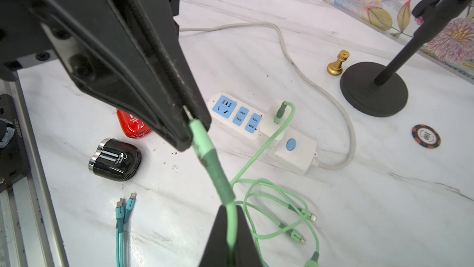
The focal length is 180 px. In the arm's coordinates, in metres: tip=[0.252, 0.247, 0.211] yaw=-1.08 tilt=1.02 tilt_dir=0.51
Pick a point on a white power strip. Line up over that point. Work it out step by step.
White power strip: at (291, 149)
Where the gripper would land: (235, 230)
Gap right in the picture ≈ 0.088 m
Gap up in the picture ≈ 0.099 m
Picture right, in the arm's axes = (cos(yaw), sin(yaw)) = (cos(-1.08), sin(-1.08)) = (0.471, -0.882)
Picture up, in the arm's axes = (-sin(yaw), cos(yaw)) = (0.882, 0.471)
Move = gap right × picture right + gap up × picture up = 0.088 × (0.471, -0.882) + 0.099 × (0.882, 0.471) = (0.129, -0.031) m
Goal = tip + move = (0.252, 0.247) + (0.129, -0.031) = (0.381, 0.216) m
Distance to move = √(0.129² + (-0.031)²) = 0.133 m
Lined up already (within 0.02 m)? 0.133 ≥ 0.02, so no
